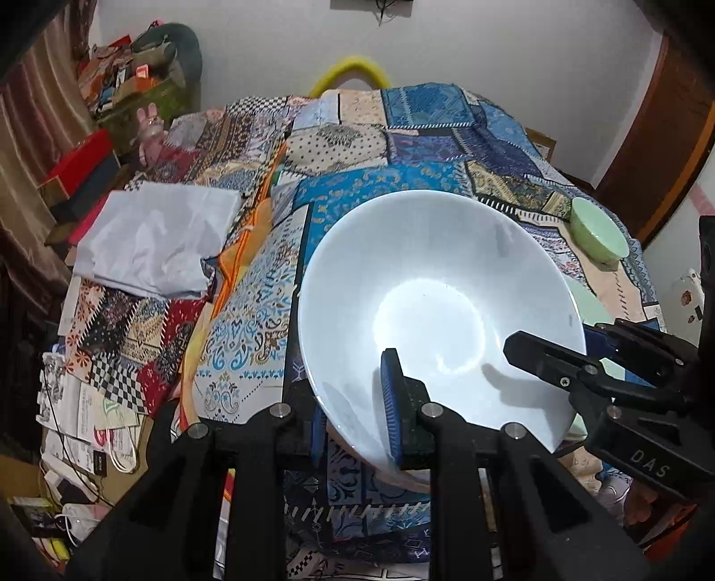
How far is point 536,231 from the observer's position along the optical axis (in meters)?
0.353

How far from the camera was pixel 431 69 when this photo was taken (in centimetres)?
114.3

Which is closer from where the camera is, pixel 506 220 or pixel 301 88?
pixel 506 220

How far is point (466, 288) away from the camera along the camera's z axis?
0.158 meters

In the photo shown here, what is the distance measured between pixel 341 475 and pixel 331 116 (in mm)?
771

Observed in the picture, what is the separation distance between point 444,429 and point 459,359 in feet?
0.263

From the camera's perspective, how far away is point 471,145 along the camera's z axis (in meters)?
0.581

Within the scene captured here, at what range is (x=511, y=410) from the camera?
118 millimetres

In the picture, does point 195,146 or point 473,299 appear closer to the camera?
point 473,299

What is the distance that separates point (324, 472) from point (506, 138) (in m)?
0.852

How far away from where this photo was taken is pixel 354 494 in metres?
0.175

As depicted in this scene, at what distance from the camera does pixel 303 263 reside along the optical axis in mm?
279

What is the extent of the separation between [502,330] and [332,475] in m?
0.166

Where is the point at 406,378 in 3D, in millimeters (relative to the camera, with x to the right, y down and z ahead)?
(18, 33, 95)

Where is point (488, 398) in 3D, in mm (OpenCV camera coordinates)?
(70, 59, 128)

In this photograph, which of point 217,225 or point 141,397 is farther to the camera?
point 217,225

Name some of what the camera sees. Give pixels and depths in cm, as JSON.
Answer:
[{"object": "patchwork cloth", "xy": [402, 130], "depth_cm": 65.2}]

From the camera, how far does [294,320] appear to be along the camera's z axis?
0.241 metres
